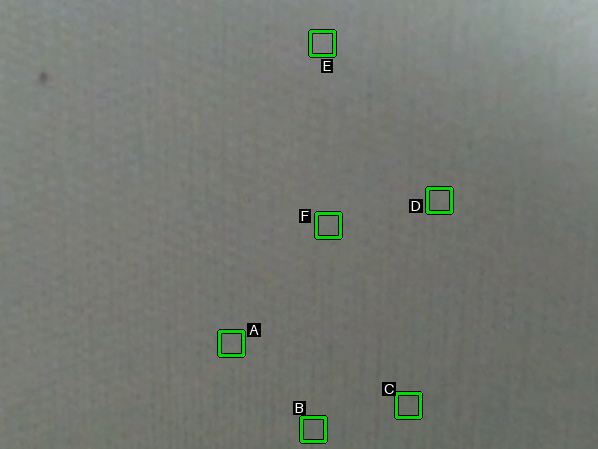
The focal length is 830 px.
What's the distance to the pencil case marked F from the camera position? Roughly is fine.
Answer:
~5 cm
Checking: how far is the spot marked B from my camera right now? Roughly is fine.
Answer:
~5 cm
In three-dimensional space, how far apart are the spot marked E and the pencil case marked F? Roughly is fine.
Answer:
~1 cm
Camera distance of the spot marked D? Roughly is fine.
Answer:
~5 cm
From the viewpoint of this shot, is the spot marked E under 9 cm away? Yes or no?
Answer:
Yes
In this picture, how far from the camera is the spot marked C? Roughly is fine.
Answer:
~5 cm
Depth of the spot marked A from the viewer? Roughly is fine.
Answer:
~5 cm
